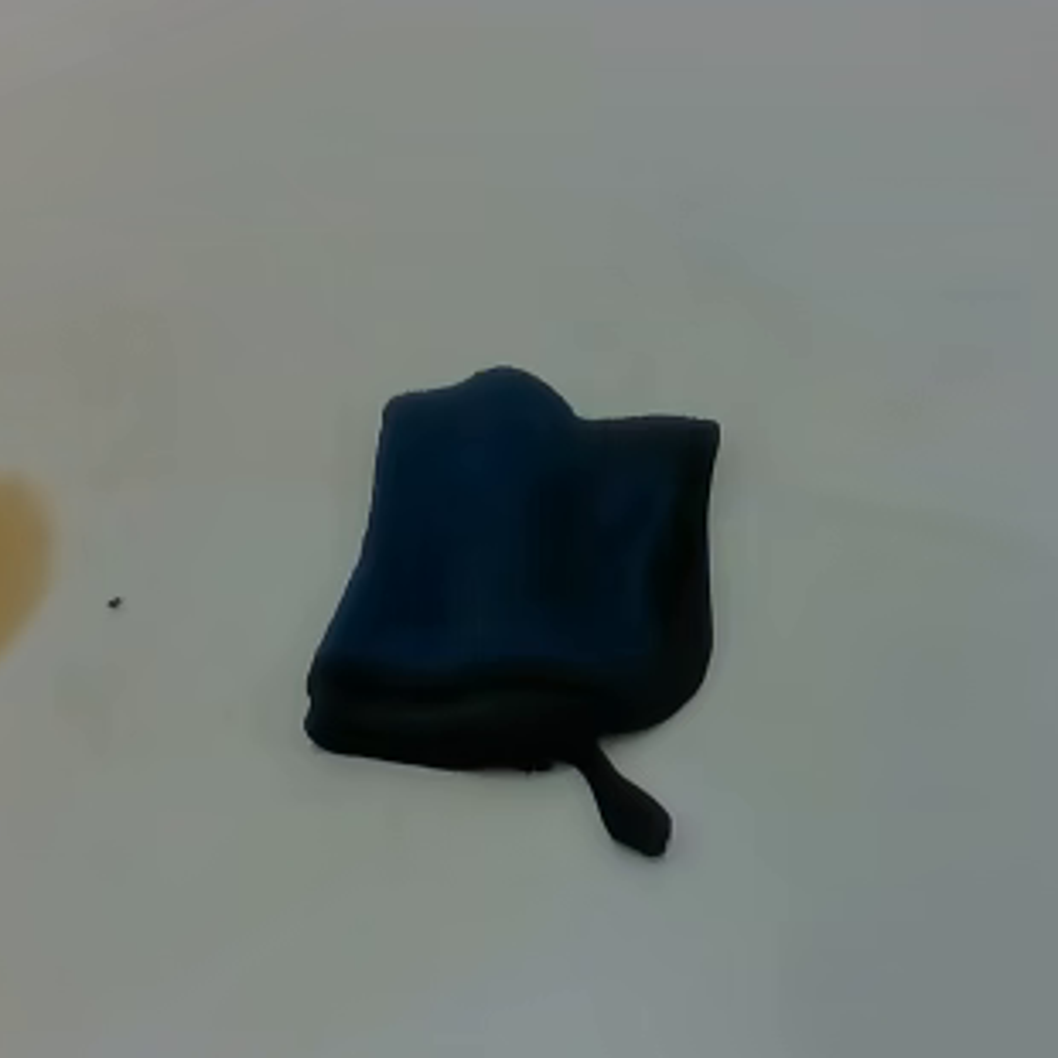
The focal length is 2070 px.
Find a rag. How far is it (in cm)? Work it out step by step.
Position in the image: (523, 581)
Edge pixels: (358, 552), (711, 647)
Apparent span = sqrt((711 - 358)^2 + (647 - 552)^2) = 366 px
Real span: about 10.2 cm
Depth = focal length * real span / apparent span = 2070 * 10.2 / 366 = 57.7 cm
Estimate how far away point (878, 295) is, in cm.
63.4
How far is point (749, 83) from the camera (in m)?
0.692
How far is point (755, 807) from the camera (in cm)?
53.8
